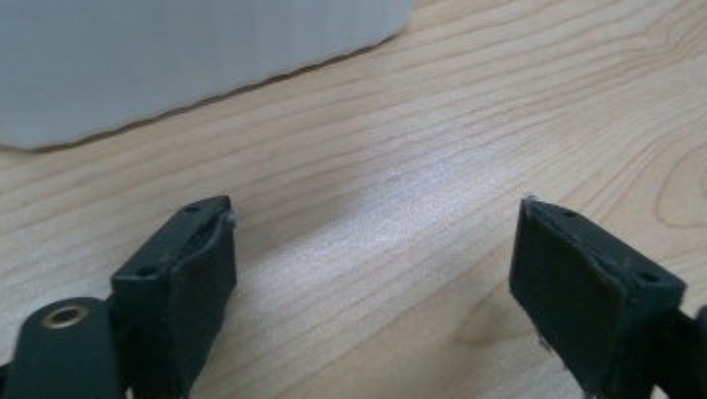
camera-to-surface at <461, 6> distance	17.0 centimeters
camera-to-surface at <318, 149> distance	12.6 centimeters
camera-to-surface at <406, 102> distance	14.0 centimeters
